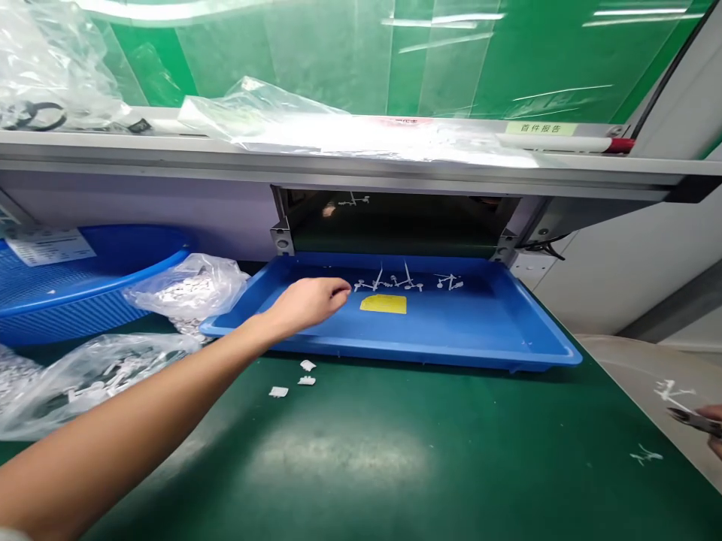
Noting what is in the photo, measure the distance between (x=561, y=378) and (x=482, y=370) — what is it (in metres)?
0.13

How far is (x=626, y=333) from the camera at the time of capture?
0.89m

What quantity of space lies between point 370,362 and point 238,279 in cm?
28.9

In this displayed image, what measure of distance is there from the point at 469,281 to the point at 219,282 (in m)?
0.55

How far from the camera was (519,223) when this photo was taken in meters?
0.54

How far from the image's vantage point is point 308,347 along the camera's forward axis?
37.0cm

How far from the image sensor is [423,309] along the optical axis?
1.680ft

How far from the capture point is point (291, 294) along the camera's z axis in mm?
317

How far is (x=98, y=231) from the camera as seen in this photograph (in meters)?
0.59

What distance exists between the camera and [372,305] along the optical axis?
1.697 ft

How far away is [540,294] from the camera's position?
137.7 cm

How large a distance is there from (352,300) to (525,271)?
1.392 ft

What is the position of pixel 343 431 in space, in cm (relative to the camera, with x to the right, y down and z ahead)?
(-2.2, 26.6, 29.9)

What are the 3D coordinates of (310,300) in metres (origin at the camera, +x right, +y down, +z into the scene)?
(-0.063, 0.050, 0.307)

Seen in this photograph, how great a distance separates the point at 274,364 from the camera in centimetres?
39.0

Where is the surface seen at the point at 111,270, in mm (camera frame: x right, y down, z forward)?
(-637, 1, 650)

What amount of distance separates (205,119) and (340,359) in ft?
1.40

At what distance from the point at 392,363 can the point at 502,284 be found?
13.92 inches
